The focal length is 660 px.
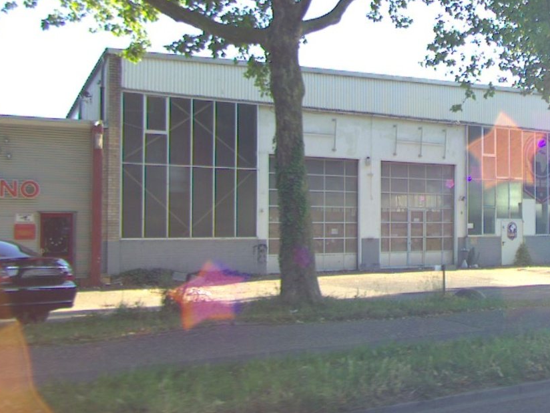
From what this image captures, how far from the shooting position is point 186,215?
24665mm

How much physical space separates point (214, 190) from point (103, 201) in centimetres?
386

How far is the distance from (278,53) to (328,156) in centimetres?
1665

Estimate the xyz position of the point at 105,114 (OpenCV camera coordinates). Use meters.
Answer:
(-5.61, -3.00, 23.66)

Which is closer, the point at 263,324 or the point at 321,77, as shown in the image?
the point at 263,324

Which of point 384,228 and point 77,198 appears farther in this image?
point 384,228

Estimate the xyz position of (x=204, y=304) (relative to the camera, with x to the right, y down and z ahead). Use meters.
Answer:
(-1.04, 1.47, 10.57)

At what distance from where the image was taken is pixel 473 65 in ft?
47.4

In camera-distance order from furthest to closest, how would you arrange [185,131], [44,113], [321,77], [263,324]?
[321,77] > [185,131] > [44,113] > [263,324]

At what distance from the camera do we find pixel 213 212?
2507 cm

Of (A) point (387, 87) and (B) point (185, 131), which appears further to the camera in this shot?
(A) point (387, 87)

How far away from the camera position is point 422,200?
28888 millimetres

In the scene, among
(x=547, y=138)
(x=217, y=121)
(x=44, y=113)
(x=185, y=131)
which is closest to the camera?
(x=44, y=113)

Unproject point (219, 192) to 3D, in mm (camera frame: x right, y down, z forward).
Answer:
(-1977, -492, 25225)

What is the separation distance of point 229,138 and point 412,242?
30.5ft

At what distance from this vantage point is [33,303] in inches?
418

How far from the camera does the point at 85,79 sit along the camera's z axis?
2880 cm

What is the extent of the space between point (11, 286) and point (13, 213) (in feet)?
42.8

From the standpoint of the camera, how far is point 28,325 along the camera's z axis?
31.5ft

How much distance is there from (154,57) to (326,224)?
29.3 ft

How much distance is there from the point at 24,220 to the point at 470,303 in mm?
16680

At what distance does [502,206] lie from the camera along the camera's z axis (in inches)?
1169

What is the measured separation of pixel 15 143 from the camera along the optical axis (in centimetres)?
2277
